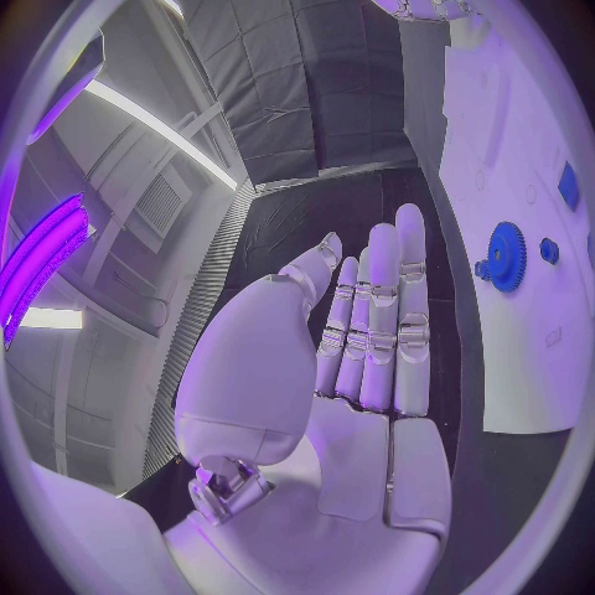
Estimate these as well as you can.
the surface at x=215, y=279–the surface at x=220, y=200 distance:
94.5 centimeters.
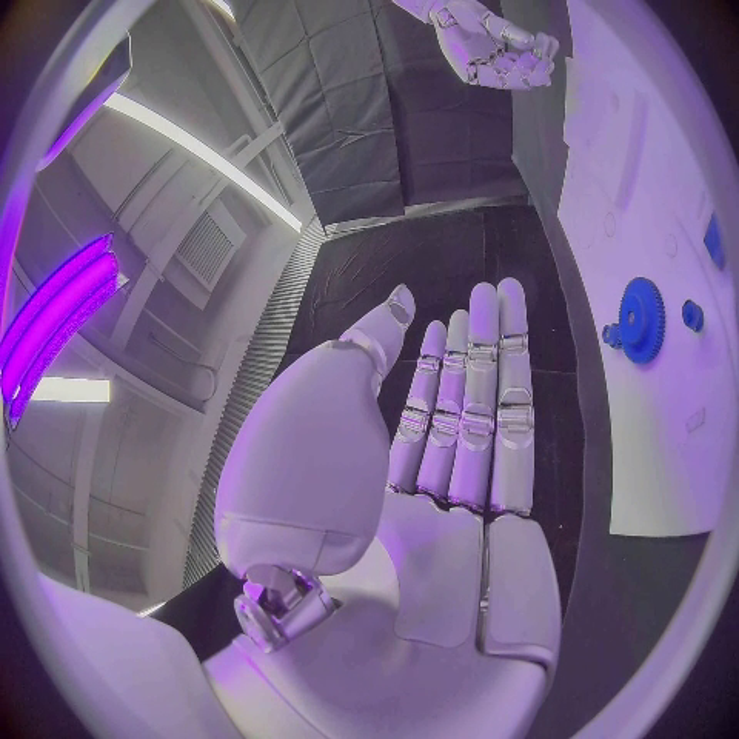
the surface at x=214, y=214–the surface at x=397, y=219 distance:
162.1 centimeters.
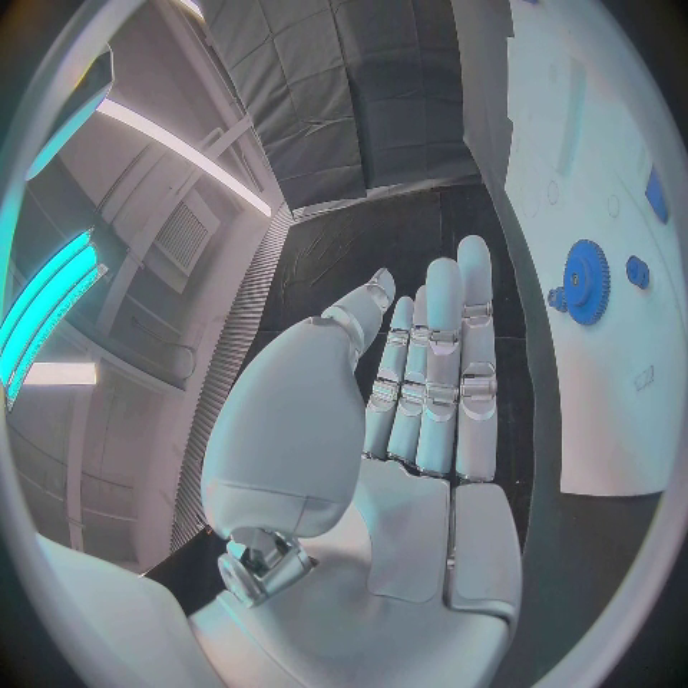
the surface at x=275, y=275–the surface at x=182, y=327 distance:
128.9 centimeters.
